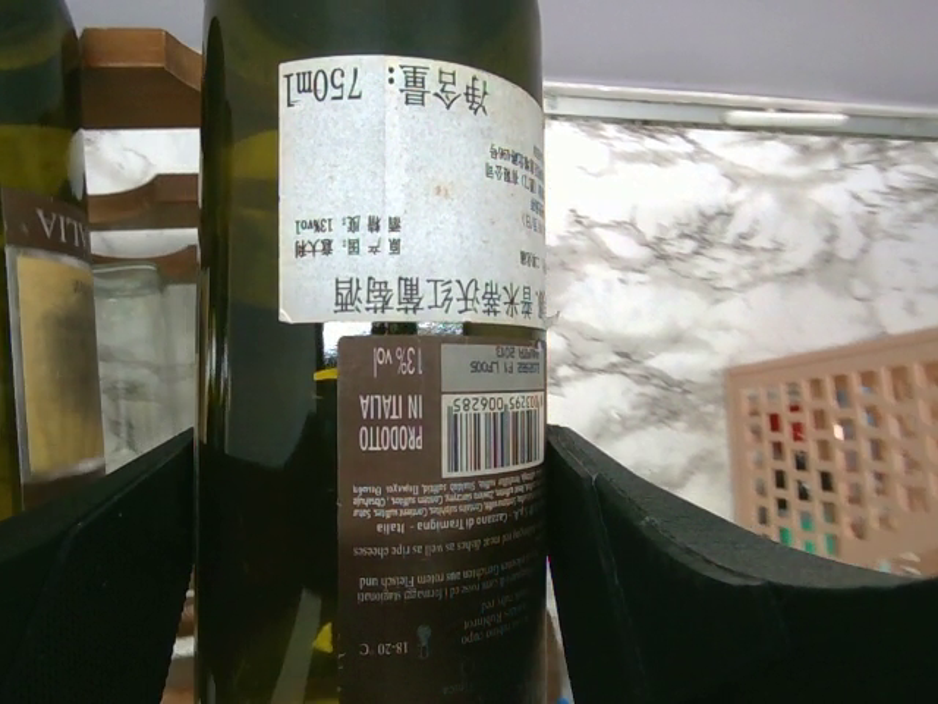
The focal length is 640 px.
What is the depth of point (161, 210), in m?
0.32
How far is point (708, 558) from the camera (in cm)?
7.4
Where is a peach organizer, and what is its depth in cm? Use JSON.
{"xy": [871, 424], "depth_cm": 38.6}
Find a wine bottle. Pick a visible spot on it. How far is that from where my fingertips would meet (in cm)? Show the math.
Where the fingertips would meet: at (373, 440), depth ~ 14.9 cm
Wine bottle: at (370, 553), depth ~ 10.2 cm
Ahead = object depth - fingertip depth = 10.2 - 14.9 = -4.7 cm
Right of the fingertips ~ 0.2 cm
Down from the fingertips ~ 1.2 cm
Total distance = sqrt(ahead**2 + right**2 + down**2) = sqrt((-4.7)**2 + 0.2**2 + 1.2**2) = 4.9 cm
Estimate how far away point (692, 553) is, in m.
0.08
